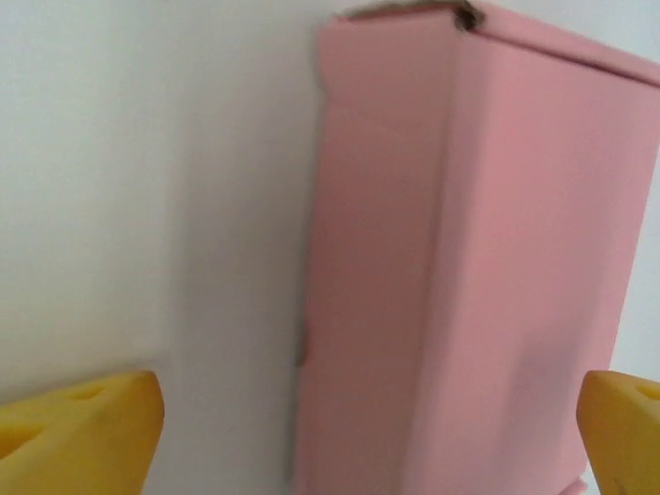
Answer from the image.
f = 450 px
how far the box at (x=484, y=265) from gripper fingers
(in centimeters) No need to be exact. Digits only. 3
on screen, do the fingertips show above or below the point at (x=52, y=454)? above
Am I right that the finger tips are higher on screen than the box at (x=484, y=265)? no
